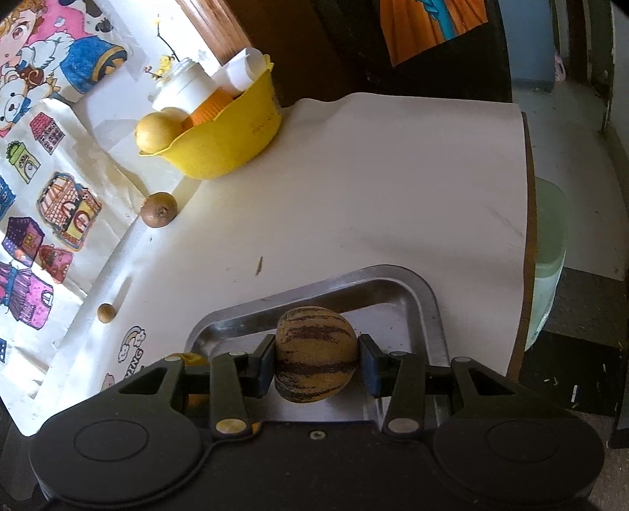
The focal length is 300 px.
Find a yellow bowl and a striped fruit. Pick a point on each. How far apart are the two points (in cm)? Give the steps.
Yellow bowl: pixel (217, 146), depth: about 30.9 cm
Striped fruit: pixel (315, 341), depth: about 12.3 cm
Offset in the image plane: about 21.1 cm
Depth offset = 30.9 - 12.3 = 18.6 cm
Total distance = sqrt(offset in the image plane^2 + depth offset^2) = sqrt(21.1^2 + 18.6^2) = 28.1 cm
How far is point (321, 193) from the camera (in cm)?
28.0
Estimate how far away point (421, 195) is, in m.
0.231
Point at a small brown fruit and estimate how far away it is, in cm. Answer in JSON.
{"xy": [158, 212], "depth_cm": 35.6}
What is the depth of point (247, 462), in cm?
4.6
